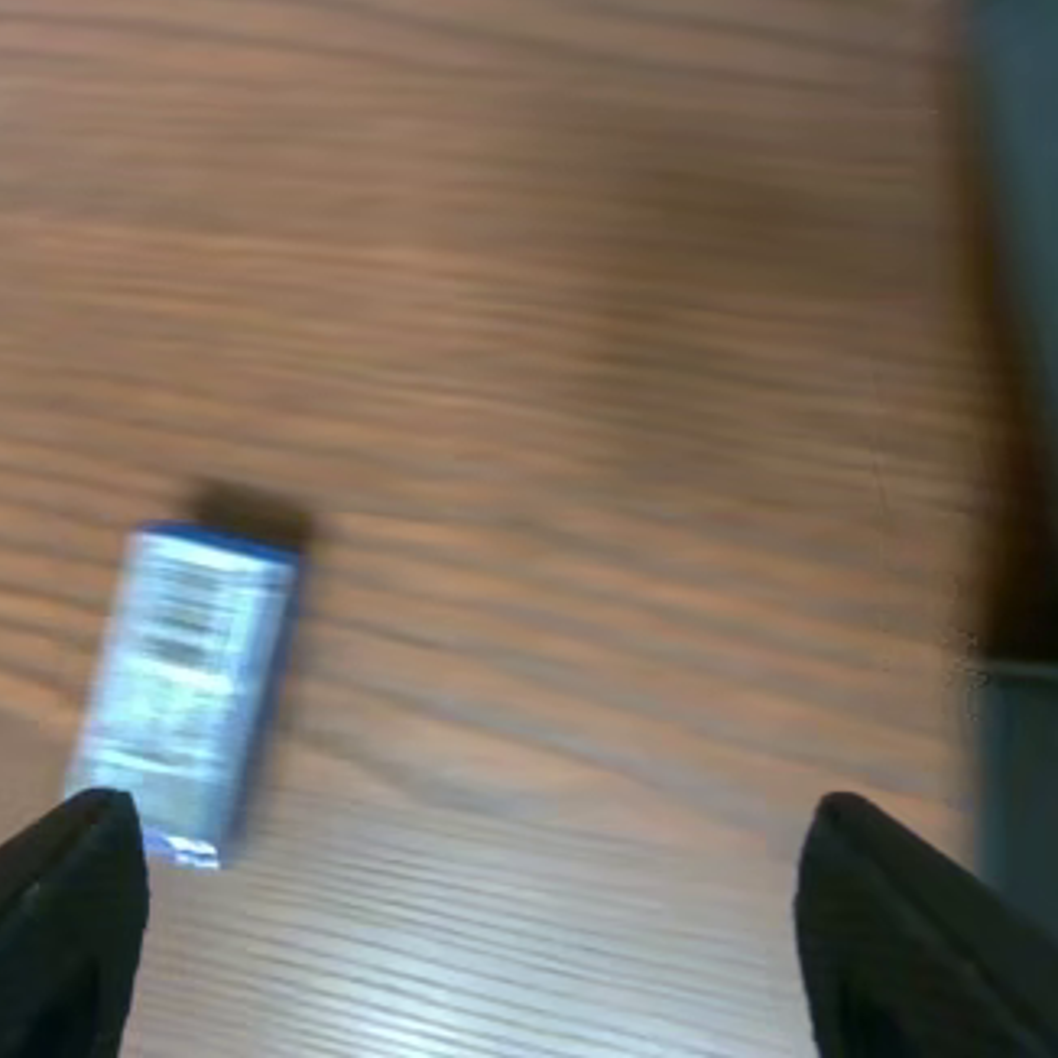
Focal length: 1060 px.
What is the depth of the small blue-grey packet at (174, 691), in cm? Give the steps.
True size: about 4.2 cm
Edges: (98, 672), (268, 715)
Apparent size = sqrt((268 - 98)^2 + (715 - 672)^2) = 175 px
Depth = focal length * true size / apparent size = 1060 * 4.2 / 175 = 25.4 cm
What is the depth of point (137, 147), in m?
0.298
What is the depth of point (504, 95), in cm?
28.2
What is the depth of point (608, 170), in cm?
27.5
